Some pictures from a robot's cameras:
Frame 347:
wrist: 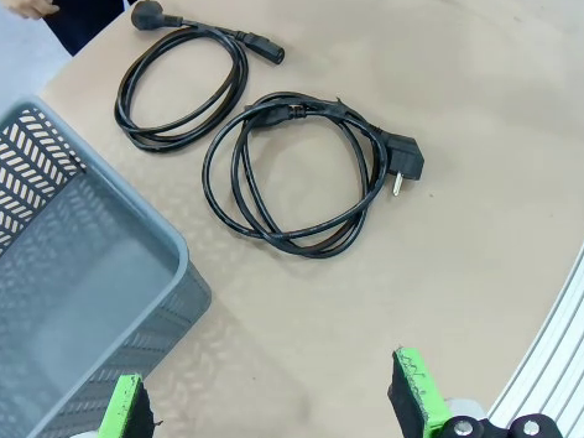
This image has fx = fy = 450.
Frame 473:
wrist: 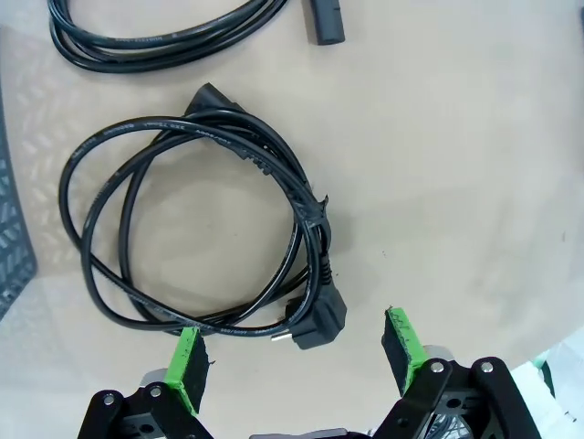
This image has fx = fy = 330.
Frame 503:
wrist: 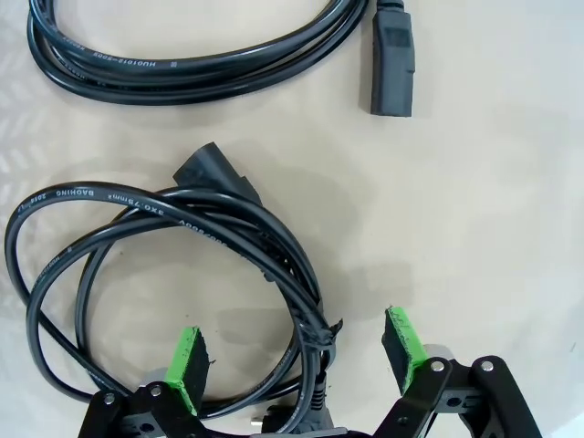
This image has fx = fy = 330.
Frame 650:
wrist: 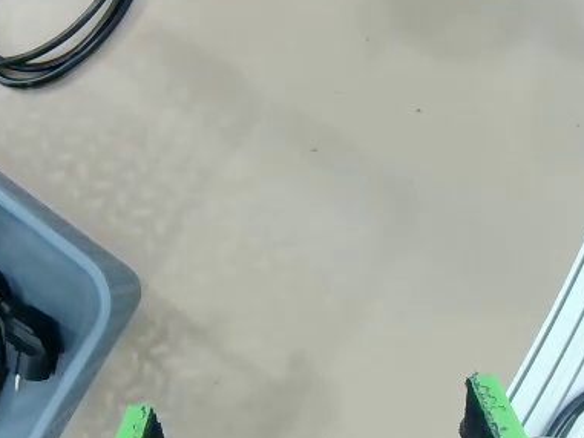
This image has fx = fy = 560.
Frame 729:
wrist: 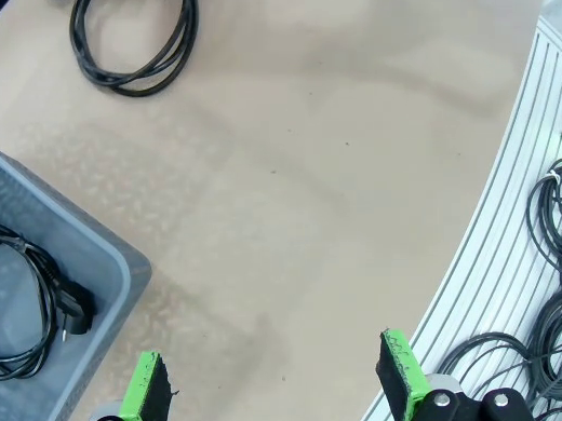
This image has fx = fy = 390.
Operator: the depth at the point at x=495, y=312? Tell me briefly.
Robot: About 0.55 m.
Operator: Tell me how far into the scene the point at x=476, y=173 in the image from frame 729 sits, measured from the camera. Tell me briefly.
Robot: Estimated at 0.40 m.
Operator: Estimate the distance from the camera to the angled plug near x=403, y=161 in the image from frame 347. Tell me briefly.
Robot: Roughly 0.39 m.
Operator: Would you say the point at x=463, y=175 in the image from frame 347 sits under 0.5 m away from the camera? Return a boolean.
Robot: True
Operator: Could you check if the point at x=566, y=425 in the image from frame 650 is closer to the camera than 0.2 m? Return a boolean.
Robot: False
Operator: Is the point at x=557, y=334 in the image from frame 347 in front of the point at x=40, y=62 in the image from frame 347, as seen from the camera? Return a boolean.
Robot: True
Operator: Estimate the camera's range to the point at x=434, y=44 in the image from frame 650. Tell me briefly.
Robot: 0.38 m or so.
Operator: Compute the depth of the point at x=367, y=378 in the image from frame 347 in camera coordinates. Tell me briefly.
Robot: Around 0.36 m.
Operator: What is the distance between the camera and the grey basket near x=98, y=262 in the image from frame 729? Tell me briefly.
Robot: Somewhere near 0.34 m.
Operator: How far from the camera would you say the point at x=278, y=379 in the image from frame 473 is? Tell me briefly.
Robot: About 0.26 m.
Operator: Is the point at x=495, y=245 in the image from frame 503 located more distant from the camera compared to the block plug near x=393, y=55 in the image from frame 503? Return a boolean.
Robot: True
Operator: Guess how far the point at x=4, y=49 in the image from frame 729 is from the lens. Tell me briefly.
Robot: Roughly 0.34 m from the viewpoint.
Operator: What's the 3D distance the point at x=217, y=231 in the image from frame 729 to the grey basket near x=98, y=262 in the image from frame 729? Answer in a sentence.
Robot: My estimate is 0.12 m.
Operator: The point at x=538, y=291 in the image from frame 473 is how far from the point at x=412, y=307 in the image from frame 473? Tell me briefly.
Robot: Approximately 0.18 m.
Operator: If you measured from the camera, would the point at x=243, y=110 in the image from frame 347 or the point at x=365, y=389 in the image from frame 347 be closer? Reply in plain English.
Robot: Going with the point at x=365, y=389 in the image from frame 347.
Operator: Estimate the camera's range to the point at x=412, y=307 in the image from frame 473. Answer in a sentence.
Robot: That's 0.26 m.
